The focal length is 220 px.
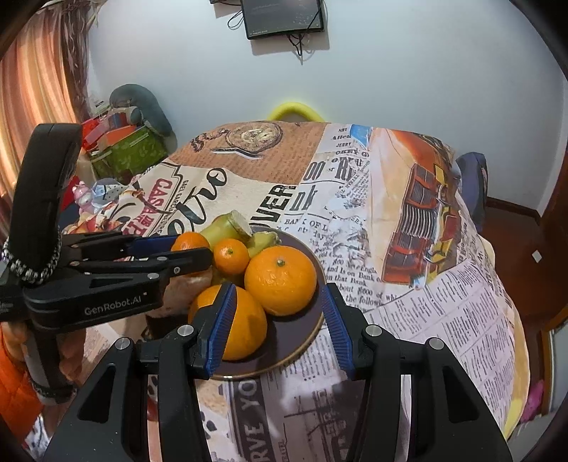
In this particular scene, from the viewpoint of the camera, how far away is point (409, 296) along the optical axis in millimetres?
193

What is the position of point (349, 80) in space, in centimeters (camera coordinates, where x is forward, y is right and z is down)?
(88.2, 36.8, -79.8)

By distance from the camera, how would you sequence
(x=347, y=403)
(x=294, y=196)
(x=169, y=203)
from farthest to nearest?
1. (x=169, y=203)
2. (x=294, y=196)
3. (x=347, y=403)

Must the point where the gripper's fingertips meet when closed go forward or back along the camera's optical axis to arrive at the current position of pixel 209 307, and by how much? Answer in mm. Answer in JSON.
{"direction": "back", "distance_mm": 36}

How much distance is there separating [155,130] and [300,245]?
1525 mm

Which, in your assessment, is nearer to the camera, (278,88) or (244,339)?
(244,339)

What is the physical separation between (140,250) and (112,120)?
153.4cm

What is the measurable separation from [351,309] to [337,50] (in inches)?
47.68

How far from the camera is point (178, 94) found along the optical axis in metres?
1.134

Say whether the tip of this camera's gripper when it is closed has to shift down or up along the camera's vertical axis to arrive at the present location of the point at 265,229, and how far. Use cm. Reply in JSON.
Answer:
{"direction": "up", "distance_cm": 4.4}

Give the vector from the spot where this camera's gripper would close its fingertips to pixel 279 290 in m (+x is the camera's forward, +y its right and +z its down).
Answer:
(0.049, 0.000, 0.009)

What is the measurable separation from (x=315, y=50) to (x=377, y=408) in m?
1.261

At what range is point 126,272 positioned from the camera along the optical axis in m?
0.106

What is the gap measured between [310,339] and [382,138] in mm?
399

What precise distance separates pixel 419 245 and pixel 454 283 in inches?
2.73

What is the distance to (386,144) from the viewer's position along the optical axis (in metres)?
0.366

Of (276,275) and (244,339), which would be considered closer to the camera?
(244,339)

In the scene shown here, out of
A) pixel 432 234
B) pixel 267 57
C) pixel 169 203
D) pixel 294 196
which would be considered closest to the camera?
pixel 432 234

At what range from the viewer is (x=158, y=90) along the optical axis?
1123 mm

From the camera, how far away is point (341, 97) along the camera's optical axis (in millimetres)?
963

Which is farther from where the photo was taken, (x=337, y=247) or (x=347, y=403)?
(x=337, y=247)

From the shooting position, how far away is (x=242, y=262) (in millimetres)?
194

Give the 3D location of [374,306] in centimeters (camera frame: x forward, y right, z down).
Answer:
(19.3, 9.5, 6.9)

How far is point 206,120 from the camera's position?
4.103 feet

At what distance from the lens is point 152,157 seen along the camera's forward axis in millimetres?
1340

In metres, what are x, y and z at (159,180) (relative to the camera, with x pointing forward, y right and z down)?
(0.408, -0.251, -0.116)

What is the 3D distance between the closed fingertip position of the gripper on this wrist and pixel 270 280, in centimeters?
5.2
